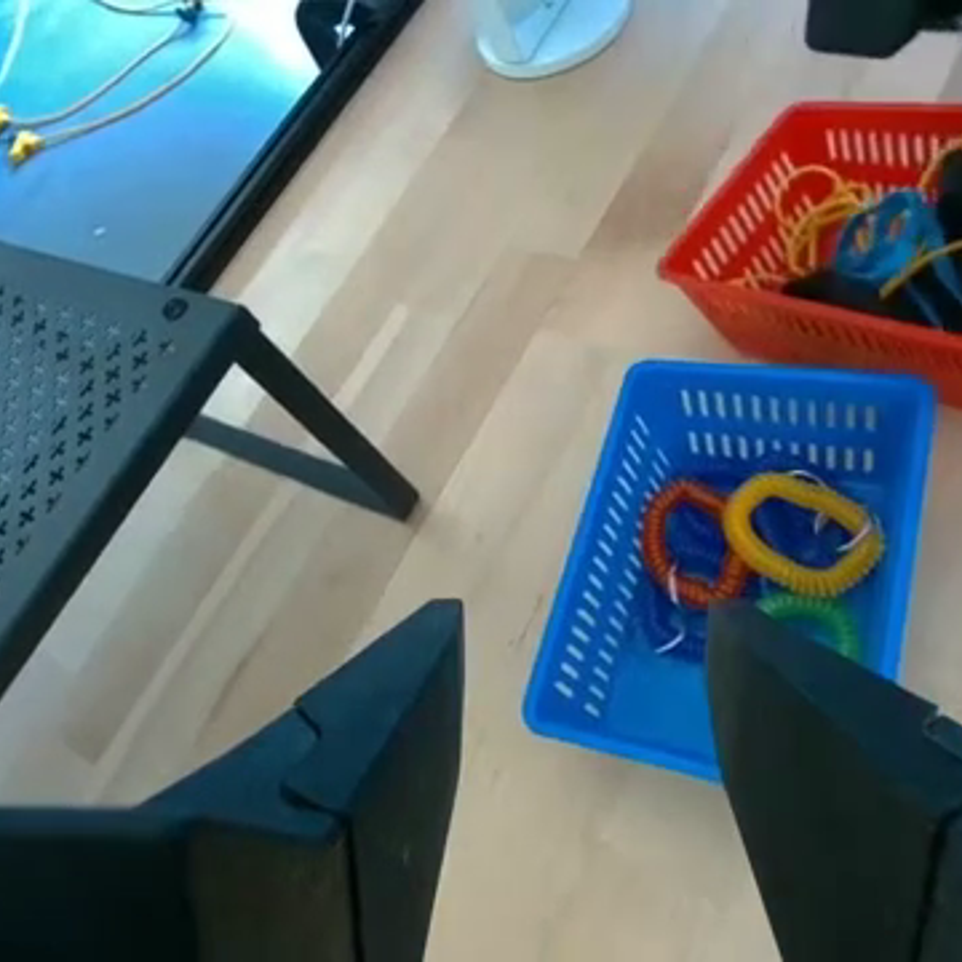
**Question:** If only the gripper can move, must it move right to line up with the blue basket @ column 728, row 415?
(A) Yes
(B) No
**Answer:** A

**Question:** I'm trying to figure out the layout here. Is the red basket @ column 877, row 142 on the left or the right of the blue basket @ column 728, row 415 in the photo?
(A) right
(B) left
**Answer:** A

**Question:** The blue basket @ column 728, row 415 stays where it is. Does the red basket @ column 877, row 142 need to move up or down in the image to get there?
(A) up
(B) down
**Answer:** B

